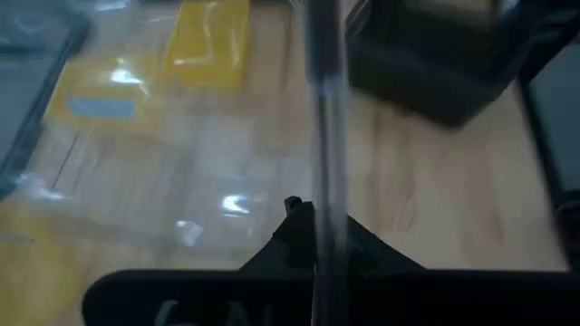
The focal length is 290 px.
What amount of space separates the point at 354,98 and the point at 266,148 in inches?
6.19

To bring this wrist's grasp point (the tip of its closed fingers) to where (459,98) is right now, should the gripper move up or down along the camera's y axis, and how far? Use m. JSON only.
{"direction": "up", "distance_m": 0.098}

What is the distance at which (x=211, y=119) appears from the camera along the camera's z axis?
469mm

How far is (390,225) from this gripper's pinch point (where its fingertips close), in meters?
0.302

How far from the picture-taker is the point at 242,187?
1.367 feet

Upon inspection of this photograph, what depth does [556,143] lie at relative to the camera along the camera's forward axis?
38.5 cm

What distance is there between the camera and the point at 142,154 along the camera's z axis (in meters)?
0.450

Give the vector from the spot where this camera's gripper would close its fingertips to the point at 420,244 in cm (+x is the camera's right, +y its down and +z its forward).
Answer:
(15.2, 8.1, 25.8)

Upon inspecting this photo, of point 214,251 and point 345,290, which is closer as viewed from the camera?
point 345,290

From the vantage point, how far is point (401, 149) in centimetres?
42.2

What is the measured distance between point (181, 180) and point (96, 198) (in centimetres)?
12.7

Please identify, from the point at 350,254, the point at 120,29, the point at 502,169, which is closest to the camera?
the point at 350,254

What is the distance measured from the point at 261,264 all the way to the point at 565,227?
42.8 centimetres

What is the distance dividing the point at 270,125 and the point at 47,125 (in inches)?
15.03

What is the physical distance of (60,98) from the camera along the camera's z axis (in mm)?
477

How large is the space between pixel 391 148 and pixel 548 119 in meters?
0.217

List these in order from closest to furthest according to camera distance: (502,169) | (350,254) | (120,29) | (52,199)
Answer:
(350,254), (502,169), (52,199), (120,29)

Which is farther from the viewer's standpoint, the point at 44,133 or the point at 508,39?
the point at 44,133

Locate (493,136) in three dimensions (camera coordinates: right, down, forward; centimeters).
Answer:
(27.8, -4.1, 40.1)

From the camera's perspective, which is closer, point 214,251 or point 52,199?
point 214,251

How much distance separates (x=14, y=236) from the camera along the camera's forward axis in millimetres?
407

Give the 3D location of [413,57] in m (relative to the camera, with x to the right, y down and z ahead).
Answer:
(0.142, -0.126, 0.340)

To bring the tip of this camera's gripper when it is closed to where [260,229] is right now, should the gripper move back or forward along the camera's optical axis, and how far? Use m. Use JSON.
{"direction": "forward", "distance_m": 0.281}

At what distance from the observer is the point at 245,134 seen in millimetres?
452

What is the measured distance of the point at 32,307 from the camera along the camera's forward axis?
0.362 metres

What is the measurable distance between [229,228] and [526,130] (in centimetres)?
42.5

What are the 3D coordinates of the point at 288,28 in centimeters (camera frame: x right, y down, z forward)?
(-0.6, -25.8, 54.8)
